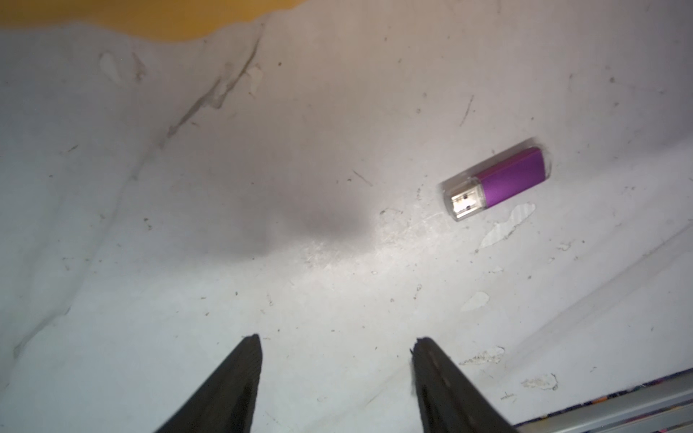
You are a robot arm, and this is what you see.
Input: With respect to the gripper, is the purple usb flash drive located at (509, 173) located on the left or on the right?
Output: Right
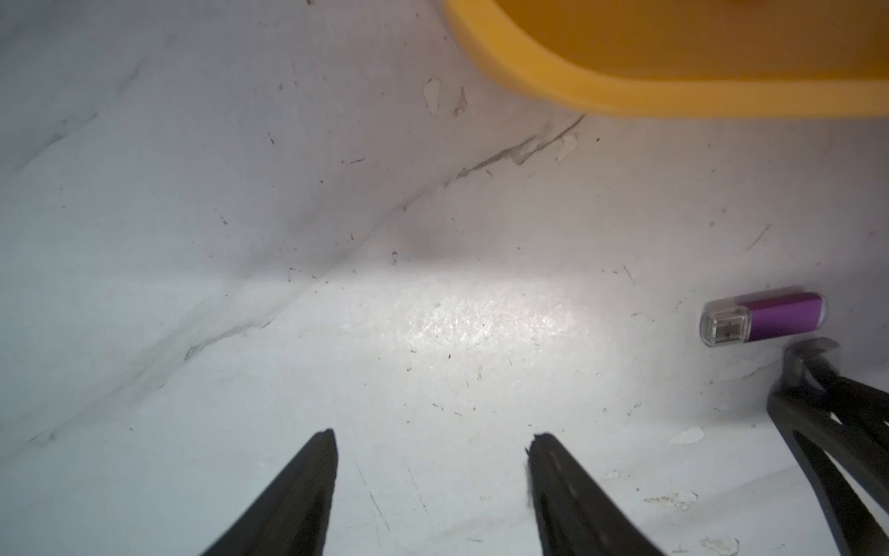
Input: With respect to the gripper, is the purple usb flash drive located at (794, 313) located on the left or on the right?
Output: Right
